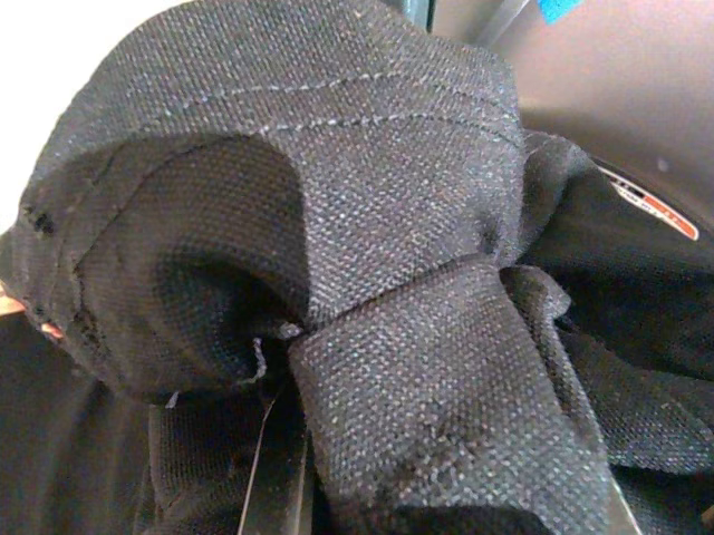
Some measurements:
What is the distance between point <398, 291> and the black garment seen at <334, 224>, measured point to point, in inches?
0.5 in
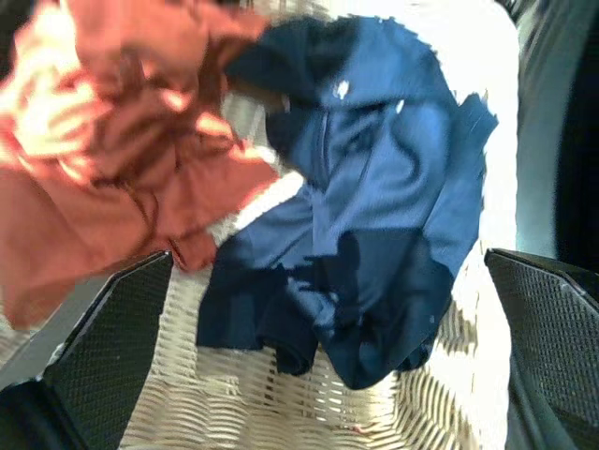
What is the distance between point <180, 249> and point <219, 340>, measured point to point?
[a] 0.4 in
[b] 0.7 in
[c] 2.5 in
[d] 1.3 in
c
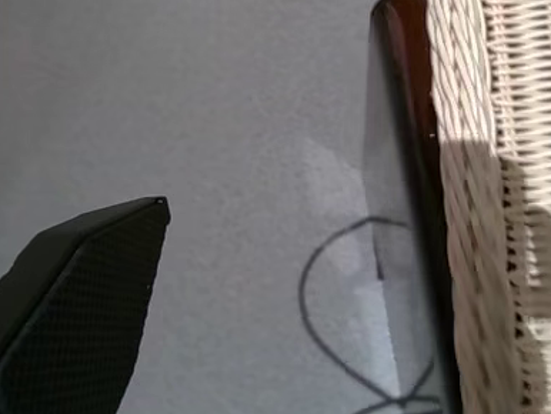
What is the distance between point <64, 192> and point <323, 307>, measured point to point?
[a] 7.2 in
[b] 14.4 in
b
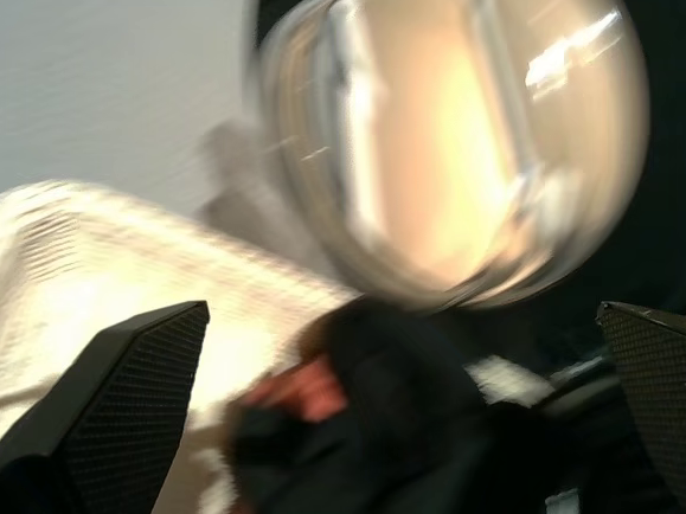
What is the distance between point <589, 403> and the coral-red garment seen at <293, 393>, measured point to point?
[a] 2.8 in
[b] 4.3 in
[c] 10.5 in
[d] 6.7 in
c
